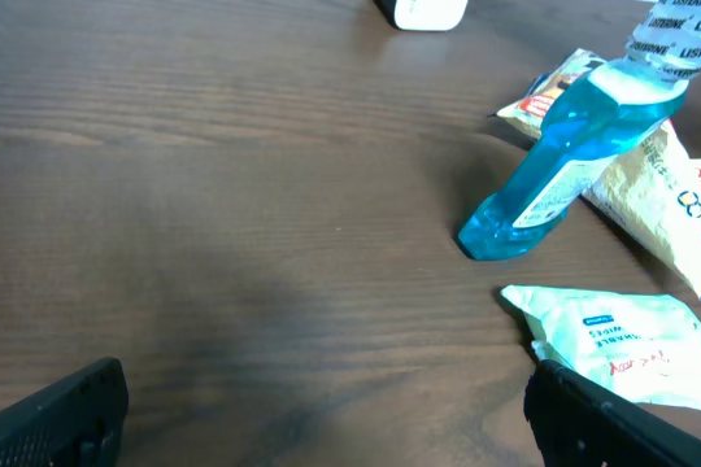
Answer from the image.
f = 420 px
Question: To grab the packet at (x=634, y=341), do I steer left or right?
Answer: Right.

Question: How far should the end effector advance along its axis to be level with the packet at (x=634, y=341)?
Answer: 11 centimetres.

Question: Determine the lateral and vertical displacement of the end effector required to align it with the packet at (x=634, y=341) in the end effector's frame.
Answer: 17 centimetres right / 8 centimetres down.

